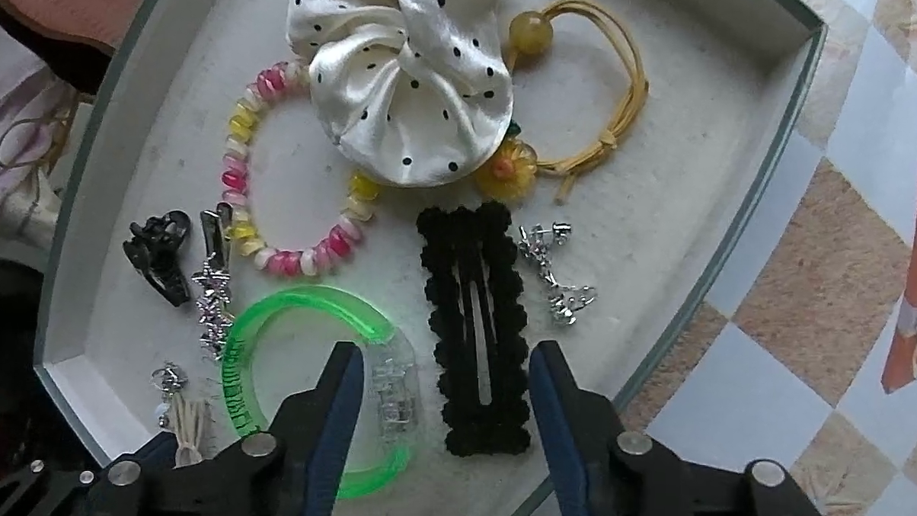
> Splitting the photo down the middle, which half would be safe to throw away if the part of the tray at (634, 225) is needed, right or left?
left
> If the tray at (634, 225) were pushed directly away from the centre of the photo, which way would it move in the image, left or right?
right
